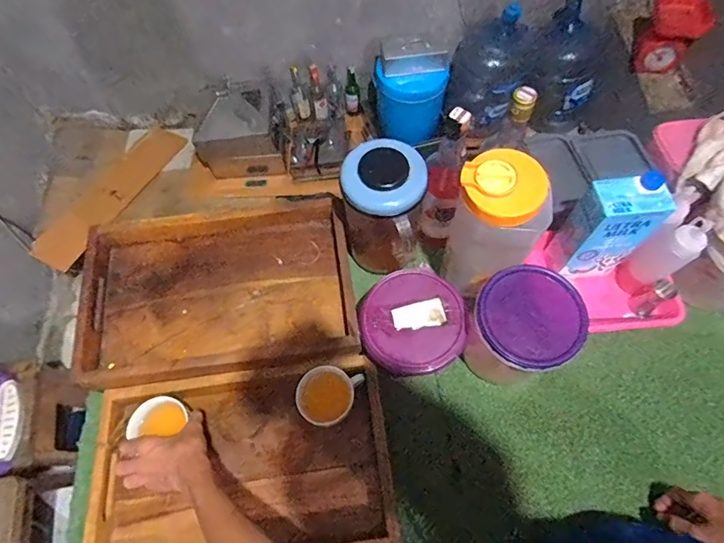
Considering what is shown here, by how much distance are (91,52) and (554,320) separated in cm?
197.9

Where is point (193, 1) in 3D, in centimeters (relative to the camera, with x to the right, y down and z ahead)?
(-60.1, -96.3, 156.6)

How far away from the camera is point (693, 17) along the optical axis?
4.509ft

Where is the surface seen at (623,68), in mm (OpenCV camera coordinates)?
(942, -734, 1583)

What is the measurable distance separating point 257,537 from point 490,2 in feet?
5.661

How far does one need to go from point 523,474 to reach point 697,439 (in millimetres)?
260

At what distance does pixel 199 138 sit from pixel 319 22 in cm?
64.9

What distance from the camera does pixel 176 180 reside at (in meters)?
1.865

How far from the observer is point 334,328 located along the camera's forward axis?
0.663 meters

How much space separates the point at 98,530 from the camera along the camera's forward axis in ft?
1.849

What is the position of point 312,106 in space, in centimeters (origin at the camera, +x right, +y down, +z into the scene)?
(-21.3, -71.3, 189.6)

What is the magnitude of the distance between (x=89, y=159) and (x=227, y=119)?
744 mm

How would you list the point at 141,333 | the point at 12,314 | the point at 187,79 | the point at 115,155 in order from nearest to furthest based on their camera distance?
the point at 141,333 → the point at 12,314 → the point at 187,79 → the point at 115,155

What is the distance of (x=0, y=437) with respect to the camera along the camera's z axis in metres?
1.164

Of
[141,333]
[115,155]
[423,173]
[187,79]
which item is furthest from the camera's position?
[115,155]

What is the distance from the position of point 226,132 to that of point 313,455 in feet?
4.938

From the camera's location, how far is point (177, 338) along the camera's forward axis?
2.135 ft

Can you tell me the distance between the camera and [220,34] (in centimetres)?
166.6

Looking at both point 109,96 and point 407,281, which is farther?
point 109,96

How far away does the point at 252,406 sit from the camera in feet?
2.169

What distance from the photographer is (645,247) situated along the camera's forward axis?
2.232ft

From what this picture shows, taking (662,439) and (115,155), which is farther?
(115,155)

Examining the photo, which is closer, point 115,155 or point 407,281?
point 407,281
